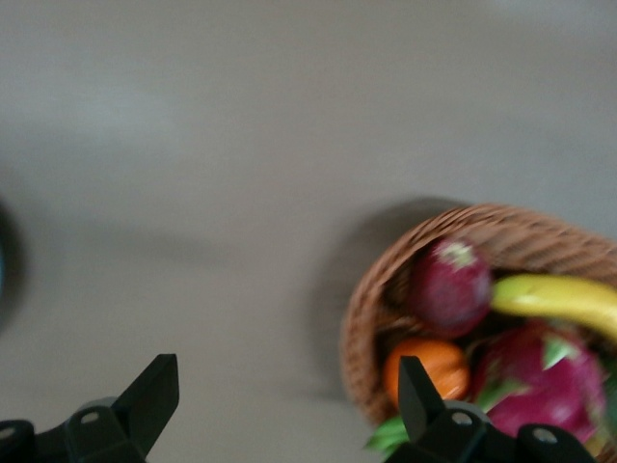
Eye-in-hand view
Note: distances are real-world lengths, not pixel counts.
From the spot at pixel [159, 187] to the spot at pixel [306, 68] it is 175mm.
From the spot at pixel [205, 48] to the spot at pixel [26, 65] it is 157mm.
From the spot at pixel [163, 80] to the spot at pixel [289, 89] it is 114mm.
The camera sees the spot at pixel [26, 65] at a depth of 327mm.
Looking through the camera, the spot at pixel [163, 80] is about 334mm away.
From the lens, the spot at pixel [205, 48] is about 332mm away.
As far as I can tell, the spot at pixel [289, 89] is 341mm from the camera.
